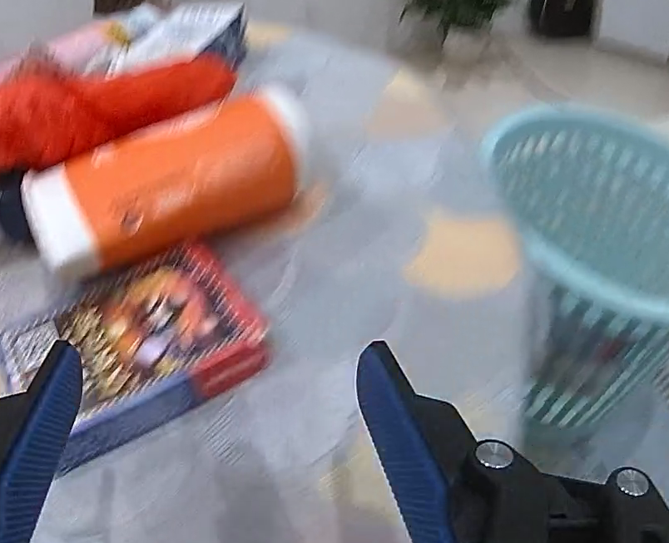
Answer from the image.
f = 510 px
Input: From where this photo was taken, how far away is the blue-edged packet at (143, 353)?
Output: around 6.1 inches
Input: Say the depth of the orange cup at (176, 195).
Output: around 6.6 inches
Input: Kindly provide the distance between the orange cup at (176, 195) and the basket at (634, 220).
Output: around 19.9 inches
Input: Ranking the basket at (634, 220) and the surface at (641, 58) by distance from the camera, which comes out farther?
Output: the surface at (641, 58)
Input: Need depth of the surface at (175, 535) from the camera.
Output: around 5.4 inches
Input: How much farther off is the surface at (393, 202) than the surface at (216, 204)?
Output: around 2.5 inches
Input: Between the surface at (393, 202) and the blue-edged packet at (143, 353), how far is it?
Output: around 5.4 inches
